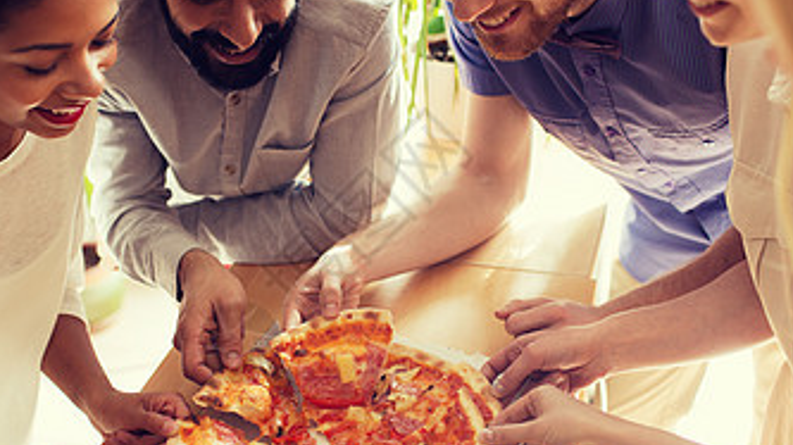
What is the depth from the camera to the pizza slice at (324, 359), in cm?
121.1
